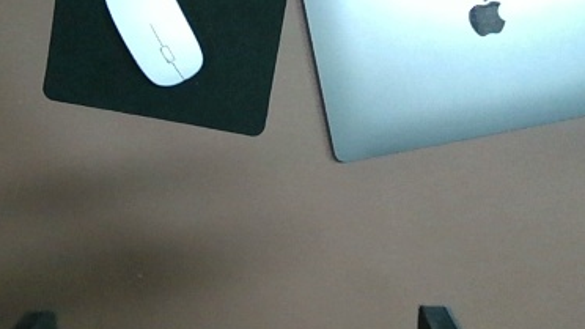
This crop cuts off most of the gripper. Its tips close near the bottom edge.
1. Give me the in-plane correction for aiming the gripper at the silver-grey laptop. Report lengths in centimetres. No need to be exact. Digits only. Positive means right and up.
[+19, +10]
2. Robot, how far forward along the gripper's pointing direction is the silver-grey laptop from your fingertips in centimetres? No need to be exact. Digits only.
38
